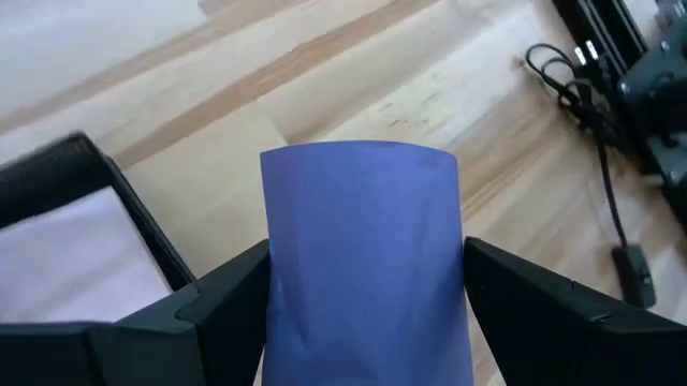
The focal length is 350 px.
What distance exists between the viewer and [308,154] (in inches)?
3.75

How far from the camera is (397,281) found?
0.091 meters

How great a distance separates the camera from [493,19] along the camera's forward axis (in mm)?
321

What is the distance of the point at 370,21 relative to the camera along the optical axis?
0.268m

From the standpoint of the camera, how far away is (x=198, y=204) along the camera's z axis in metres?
0.204

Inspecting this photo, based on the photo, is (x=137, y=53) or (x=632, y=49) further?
(x=632, y=49)

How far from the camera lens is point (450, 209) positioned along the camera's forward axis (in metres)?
0.103

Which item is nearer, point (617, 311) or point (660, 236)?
point (617, 311)

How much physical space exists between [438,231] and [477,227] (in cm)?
19.8

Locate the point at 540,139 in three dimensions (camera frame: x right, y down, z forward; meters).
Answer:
(0.182, -0.052, 0.322)

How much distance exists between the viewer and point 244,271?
0.263ft

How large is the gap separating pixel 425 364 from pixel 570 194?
1.005 feet

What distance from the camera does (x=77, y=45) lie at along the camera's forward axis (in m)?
0.191

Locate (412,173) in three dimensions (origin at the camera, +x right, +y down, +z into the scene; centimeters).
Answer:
(1.9, -0.6, 9.7)

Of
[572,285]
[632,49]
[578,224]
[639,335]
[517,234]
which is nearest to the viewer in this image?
[639,335]

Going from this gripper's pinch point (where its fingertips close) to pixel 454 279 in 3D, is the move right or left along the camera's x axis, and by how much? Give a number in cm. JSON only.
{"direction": "right", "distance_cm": 2.1}

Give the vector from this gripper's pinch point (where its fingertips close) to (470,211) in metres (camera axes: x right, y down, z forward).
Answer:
(0.090, -0.006, 0.170)

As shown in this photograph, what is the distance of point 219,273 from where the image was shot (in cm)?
7.8

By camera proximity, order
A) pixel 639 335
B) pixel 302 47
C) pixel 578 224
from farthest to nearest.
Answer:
pixel 578 224, pixel 302 47, pixel 639 335

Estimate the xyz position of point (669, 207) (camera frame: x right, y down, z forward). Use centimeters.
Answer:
(35.9, 1.3, 38.2)

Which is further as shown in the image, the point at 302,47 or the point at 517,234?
the point at 517,234

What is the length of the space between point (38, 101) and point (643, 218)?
0.514 meters

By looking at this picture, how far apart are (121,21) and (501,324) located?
0.245m

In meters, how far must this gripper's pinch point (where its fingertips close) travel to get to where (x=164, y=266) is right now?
0.124

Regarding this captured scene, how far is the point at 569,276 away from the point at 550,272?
28.4cm

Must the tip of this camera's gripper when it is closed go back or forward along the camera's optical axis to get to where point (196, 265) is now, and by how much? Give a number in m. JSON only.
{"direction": "forward", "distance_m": 0.090}
